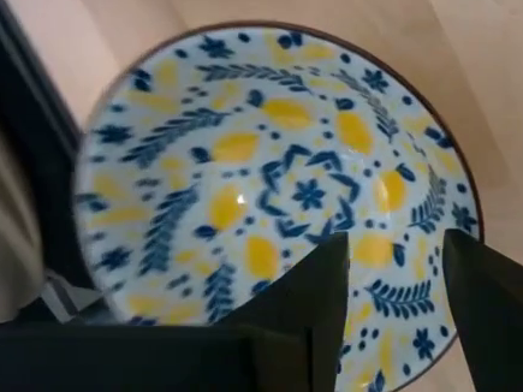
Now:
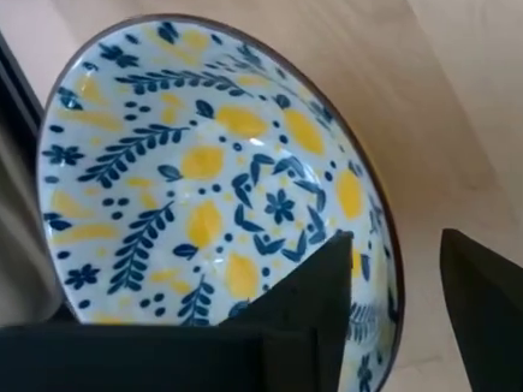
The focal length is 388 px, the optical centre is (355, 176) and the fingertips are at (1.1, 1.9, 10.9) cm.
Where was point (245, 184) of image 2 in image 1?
[275, 171]
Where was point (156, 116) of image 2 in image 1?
[208, 101]
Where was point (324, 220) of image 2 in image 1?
[354, 211]
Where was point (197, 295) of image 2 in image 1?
[219, 276]
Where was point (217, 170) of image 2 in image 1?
[248, 155]
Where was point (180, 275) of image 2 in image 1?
[202, 257]
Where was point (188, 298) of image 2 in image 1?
[210, 279]
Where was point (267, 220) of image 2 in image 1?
[293, 206]
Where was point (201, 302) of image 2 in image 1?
[223, 282]
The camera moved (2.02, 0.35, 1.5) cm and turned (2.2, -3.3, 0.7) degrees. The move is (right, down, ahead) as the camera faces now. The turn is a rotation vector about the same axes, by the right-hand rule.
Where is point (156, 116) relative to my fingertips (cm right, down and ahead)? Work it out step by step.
Match in image 1: (208, 101)
Lens distortion: small
Without the rotation = (208, 101) rotated by (-2.2, 3.3, -0.7) degrees = (233, 119)
Parallax in x = 233 - 156 = 77 px
Pixels from centre = 233 - 355 = -122 px
Depth = (focal length * move right - pixels from centre * move ahead) / parallax = (388 * 2.02 - (-122) * 1.5) / 77 = (783.76 - (-183)) / 77 = 966.76 / 77 = 12.6 cm
Right of the camera = (x - centre x) * depth / focal length = (156 - 355) * 12.6 / 388 = -6.5 cm
Down from the camera = (y - centre y) * depth / focal length = (116 - 176) * 12.6 / 388 = -1.9 cm
Offset = (right, down, depth) - fingertips = (-6.5, -1.9, 12.6) - (1.1, 1.9, 10.9) = (-7.6, -3.8, 1.7) cm
Between the fingers? no
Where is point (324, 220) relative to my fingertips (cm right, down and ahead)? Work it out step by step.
Match in image 1: (354, 211)
Lens distortion: small
Without the rotation = (354, 211) rotated by (-2.2, 3.3, -0.7) degrees = (377, 226)
Parallax in x = 377 - 324 = 53 px
Pixels from centre = 377 - 355 = 22 px
Depth = (focal length * move right - pixels from centre * move ahead) / parallax = (388 * 2.02 - 22 * 1.5) / 53 = (783.76 - 33) / 53 = 750.76 / 53 = 14.2 cm
Right of the camera = (x - centre x) * depth / focal length = (324 - 355) * 14.2 / 388 = -1.1 cm
Down from the camera = (y - centre y) * depth / focal length = (220 - 176) * 14.2 / 388 = 1.6 cm
Offset = (right, down, depth) - fingertips = (-1.1, 1.6, 14.2) - (1.1, 1.9, 10.9) = (-2.2, -0.3, 3.3) cm
Between the fingers? no
